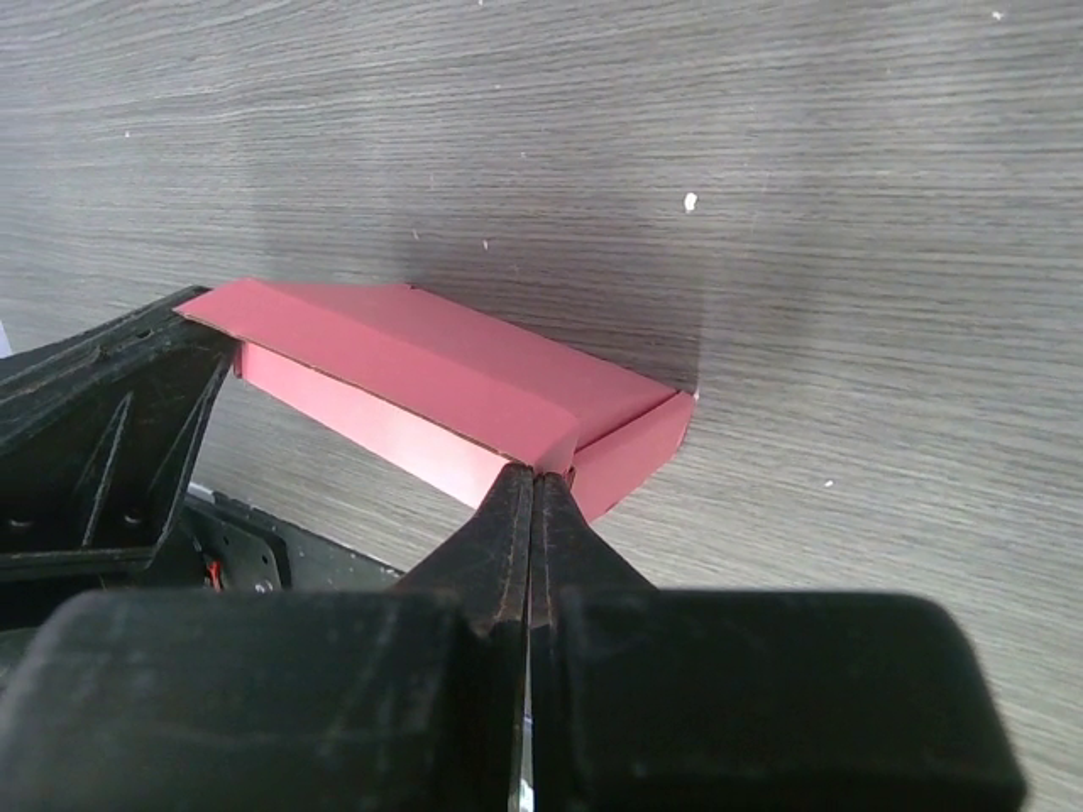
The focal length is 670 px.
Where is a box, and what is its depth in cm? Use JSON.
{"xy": [423, 364], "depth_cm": 18.0}
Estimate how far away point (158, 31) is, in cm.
30.4
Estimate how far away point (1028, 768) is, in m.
0.202
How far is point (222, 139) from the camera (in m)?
0.306
